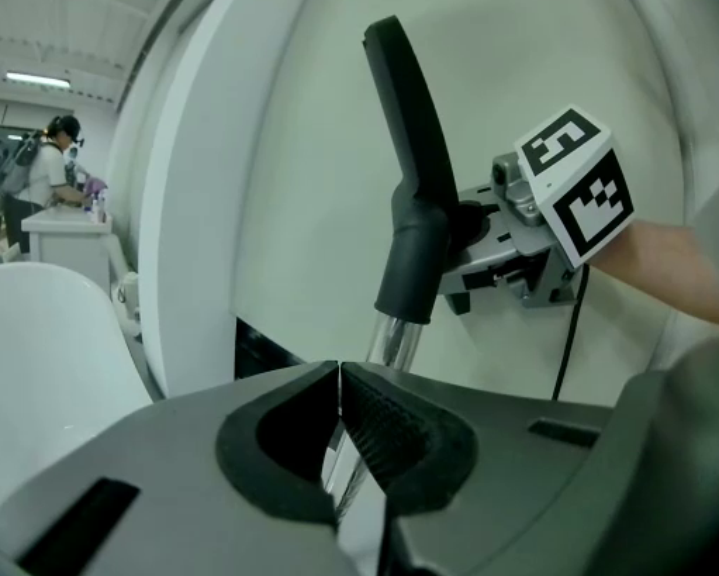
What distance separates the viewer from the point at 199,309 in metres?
0.40

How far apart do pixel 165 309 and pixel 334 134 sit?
0.47m

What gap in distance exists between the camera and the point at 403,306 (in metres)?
0.13

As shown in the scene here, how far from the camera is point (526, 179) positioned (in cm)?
12.5

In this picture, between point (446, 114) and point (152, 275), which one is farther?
point (152, 275)

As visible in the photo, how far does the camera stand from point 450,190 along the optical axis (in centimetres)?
13.0

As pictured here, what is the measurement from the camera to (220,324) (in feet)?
1.52

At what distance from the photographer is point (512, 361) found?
237 millimetres

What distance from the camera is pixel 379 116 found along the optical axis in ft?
0.84

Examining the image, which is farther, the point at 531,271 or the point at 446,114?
the point at 446,114

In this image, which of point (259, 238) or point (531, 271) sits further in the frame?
point (259, 238)

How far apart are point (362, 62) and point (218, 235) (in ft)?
1.46

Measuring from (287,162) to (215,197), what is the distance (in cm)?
17.3

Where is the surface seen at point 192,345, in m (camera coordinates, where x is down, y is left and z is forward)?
(0.149, 0.387, 0.411)

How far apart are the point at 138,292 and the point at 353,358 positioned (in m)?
0.57

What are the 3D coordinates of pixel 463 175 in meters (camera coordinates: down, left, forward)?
(-0.135, -0.133, 0.230)

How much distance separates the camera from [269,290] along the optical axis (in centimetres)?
39.4
